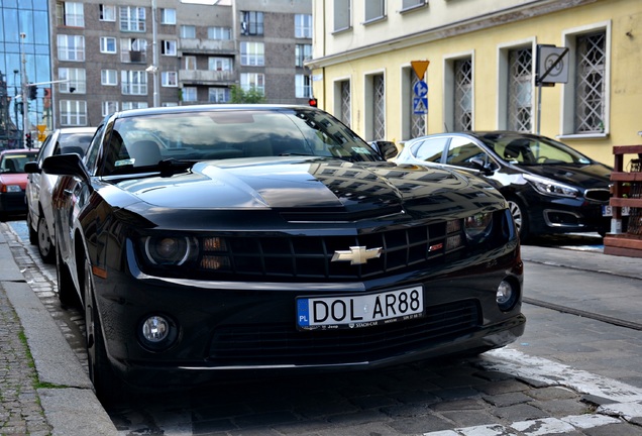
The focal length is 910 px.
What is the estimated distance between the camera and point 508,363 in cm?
475

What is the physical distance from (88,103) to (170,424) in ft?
255

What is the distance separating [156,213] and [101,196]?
68 cm

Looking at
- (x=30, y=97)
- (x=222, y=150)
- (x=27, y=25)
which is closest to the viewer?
(x=222, y=150)

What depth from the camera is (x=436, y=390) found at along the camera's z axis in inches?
167

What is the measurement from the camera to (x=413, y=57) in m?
25.9

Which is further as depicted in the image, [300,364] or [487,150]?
[487,150]

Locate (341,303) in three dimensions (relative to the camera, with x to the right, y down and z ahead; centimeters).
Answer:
(8, 34, 365)

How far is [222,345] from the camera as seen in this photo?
3660 mm

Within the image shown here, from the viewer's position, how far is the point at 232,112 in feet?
18.6

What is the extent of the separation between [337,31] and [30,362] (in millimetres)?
26984

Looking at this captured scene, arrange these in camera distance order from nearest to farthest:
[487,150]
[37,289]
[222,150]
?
[222,150] → [37,289] → [487,150]

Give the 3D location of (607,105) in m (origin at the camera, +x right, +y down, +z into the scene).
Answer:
(5.58, -2.20, 17.67)

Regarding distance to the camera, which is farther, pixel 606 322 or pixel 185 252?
pixel 606 322

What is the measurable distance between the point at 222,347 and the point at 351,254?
25.4 inches

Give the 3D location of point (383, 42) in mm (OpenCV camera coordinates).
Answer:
(1865, -5262, 27219)

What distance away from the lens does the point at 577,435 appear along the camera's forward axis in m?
3.49

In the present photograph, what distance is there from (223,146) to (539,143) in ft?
28.9

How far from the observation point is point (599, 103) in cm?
1825

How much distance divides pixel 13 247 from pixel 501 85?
510 inches

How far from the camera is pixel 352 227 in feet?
12.2

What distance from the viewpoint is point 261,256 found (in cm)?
366

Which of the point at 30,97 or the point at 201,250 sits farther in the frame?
the point at 30,97
